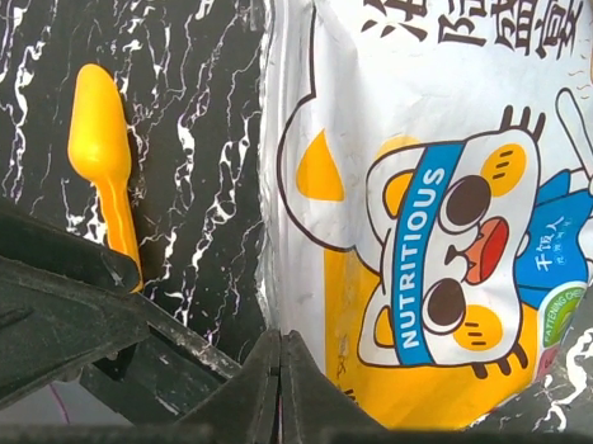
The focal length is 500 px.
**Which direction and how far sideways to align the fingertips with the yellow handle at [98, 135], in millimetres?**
left 180 millimetres

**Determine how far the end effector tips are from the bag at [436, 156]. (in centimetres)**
9.7 centimetres

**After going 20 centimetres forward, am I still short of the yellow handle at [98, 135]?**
yes

